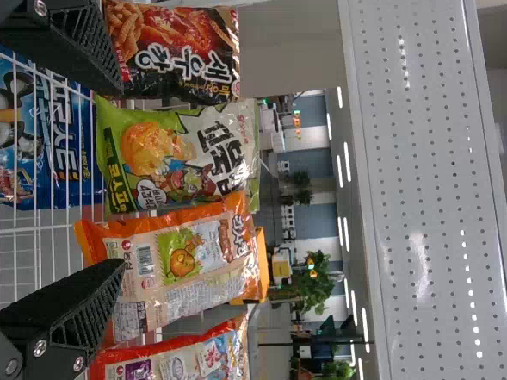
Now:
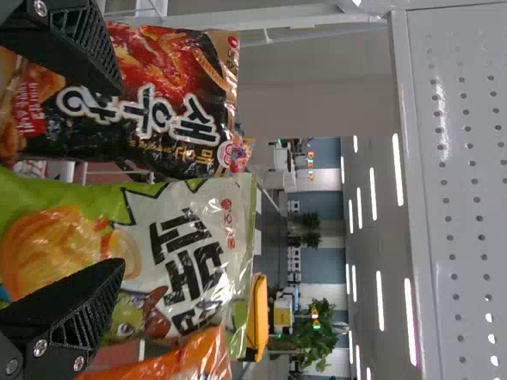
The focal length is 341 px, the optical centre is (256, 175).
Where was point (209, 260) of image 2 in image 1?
[234, 150]
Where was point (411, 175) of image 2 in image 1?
[352, 91]
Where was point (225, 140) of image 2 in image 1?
[235, 79]
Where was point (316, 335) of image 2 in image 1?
[313, 283]
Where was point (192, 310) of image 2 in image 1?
[227, 179]
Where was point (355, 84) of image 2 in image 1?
[331, 39]
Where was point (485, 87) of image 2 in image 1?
[395, 32]
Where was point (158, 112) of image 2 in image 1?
[194, 63]
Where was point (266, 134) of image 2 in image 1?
[253, 93]
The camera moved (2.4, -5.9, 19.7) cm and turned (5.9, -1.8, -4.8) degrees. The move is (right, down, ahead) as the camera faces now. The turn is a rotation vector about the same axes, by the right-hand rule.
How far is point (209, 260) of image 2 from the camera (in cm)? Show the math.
In image 1: (234, 150)
Lens distortion: small
Corrected for the turn = (234, 150) rotated by (-5.9, 1.8, 4.8) degrees = (245, 184)
Parallax in y = 184 - 260 = -76 px
Pixels from centre = 184 - 175 = 9 px
Depth = (focal length × move down - pixels from centre × move ahead) / parallax = (341 × (-5.9) - 9 × 19.7) / (-76) = (-2011.9 - 177.3) / (-76) = -2189.2 / (-76) = 28.8 cm
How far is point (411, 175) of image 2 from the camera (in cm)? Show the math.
In image 1: (352, 91)
Lens distortion: small
Corrected for the turn = (352, 91) rotated by (-5.9, 1.8, 4.8) degrees = (367, 135)
Parallax in x = 367 - 411 = -44 px
Pixels from centre = 367 - 256 = 111 px
Depth = (focal length × move right - pixels from centre × move ahead) / parallax = (341 × 2.4 - 111 × 19.7) / (-44) = (818.4 - 2186.7) / (-44) = -1368.3 / (-44) = 31.1 cm
